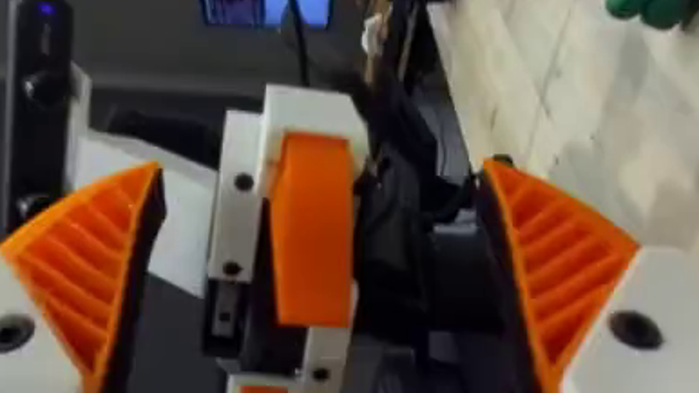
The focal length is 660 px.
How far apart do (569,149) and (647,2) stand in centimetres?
13.5

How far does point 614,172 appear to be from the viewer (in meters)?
0.350

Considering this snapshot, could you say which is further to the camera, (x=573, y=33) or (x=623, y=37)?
(x=573, y=33)

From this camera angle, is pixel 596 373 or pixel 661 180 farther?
pixel 661 180

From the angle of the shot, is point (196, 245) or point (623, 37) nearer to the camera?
point (196, 245)

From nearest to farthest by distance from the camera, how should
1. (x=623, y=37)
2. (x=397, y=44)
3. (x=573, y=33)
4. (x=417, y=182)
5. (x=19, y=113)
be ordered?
(x=19, y=113)
(x=623, y=37)
(x=573, y=33)
(x=417, y=182)
(x=397, y=44)

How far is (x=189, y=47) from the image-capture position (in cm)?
347.0

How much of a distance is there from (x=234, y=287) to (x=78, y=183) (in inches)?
4.07

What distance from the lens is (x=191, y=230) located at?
0.307 metres

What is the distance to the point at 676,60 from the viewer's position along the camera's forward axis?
0.301m

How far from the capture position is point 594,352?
10.1 centimetres

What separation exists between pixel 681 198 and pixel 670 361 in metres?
0.217

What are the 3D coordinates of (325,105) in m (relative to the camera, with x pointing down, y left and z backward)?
(-0.034, 0.009, -0.244)

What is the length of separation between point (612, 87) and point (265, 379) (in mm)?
231

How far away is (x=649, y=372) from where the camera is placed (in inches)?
3.86

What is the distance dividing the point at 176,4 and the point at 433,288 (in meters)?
3.288

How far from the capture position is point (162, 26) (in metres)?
3.412

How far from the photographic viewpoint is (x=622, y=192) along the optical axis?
34.1 cm

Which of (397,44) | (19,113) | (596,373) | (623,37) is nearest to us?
(596,373)

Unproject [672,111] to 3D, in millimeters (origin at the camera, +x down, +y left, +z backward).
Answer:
(-38, -142, -302)

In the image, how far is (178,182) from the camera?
1.003 ft

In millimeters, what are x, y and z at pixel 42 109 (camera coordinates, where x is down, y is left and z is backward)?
(-43, 152, -316)

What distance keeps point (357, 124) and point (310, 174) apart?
0.038 meters
